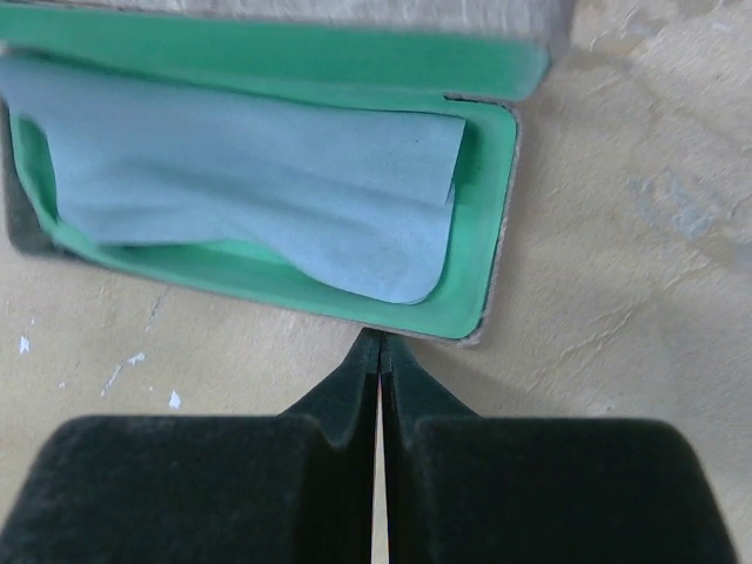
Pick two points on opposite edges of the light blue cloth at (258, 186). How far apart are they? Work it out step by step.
Actual size ≈ 12.3 cm
Edge pixels: (50, 157), (450, 213)
Size in the image = √((450 − 50)² + (213 − 157)²) = 404 px
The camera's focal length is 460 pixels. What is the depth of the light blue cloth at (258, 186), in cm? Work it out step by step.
Distance from the camera = focal length × actual size ÷ size in the image = 460 × 12.3 ÷ 404 = 14.0 cm
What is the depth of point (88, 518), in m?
0.030
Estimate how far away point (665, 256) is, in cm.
12.9
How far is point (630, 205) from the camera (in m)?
0.128
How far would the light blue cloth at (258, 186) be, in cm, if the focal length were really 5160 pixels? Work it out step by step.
Distance from the camera = focal length × actual size ÷ size in the image = 5160 × 12.3 ÷ 404 = 157.1 cm
